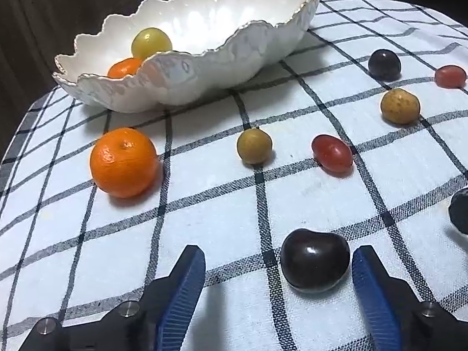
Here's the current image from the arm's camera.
Tell me how far into the scene the small orange seen at (124, 162) sits, measured from the camera. Answer in m. Use a full sentence. -> From the look of it, the small orange seen at (124, 162) is 0.163 metres from the camera.
Tell me how far into the scene the dark cherry seen at (315, 259) sits, measured from the camera. Answer in m. Use a full sentence. -> From the look of it, the dark cherry seen at (315, 259) is 0.113 metres from the camera.
Tell me how far into the scene the white scalloped bowl seen at (203, 31) sits, measured from the camera. Answer in m. Use a full sentence. -> From the look of it, the white scalloped bowl seen at (203, 31) is 0.364 metres from the camera.
